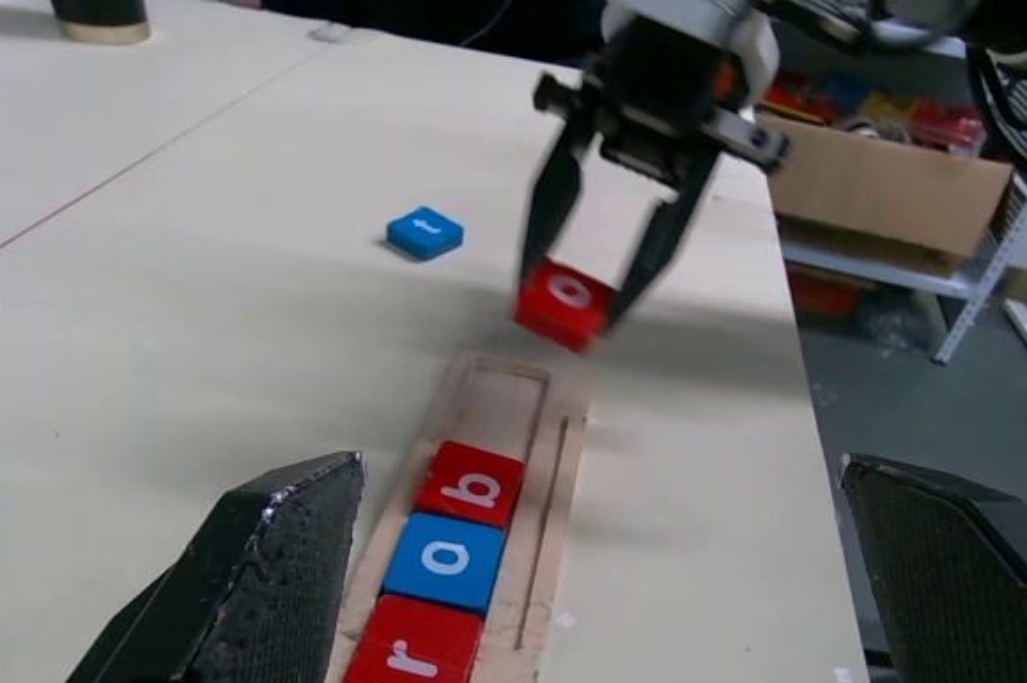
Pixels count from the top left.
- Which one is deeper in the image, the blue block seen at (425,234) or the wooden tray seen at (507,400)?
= blue block
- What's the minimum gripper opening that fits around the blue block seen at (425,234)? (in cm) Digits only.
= 3.8
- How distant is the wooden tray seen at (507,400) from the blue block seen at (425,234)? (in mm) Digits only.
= 138
